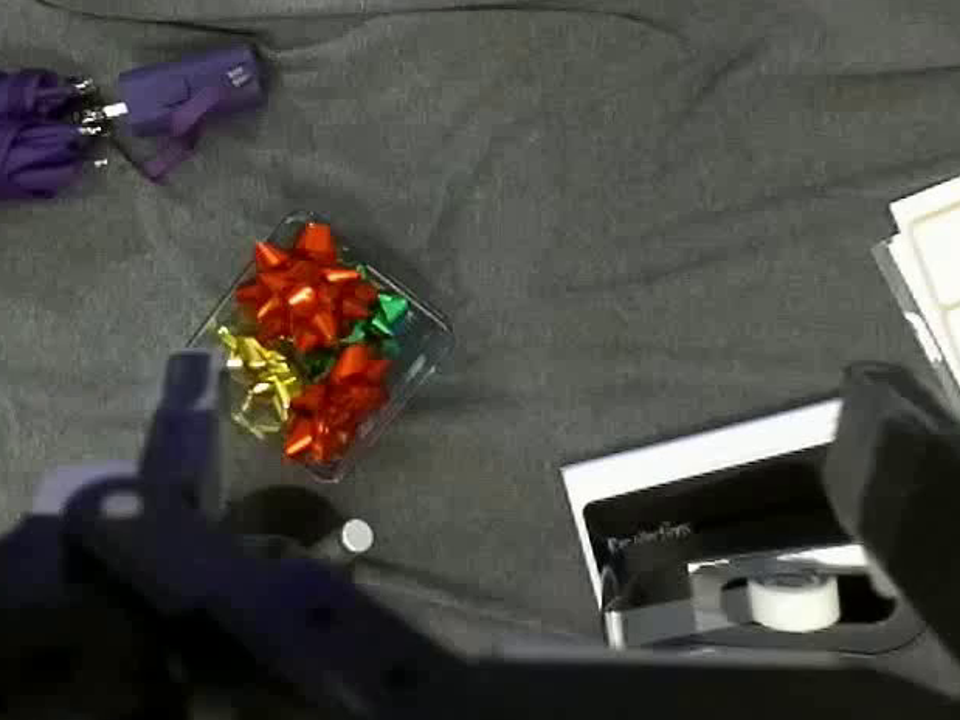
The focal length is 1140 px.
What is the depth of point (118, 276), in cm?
65.0
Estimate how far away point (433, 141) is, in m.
0.628
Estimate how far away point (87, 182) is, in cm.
64.1
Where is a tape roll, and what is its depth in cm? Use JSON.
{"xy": [796, 596], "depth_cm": 58.8}
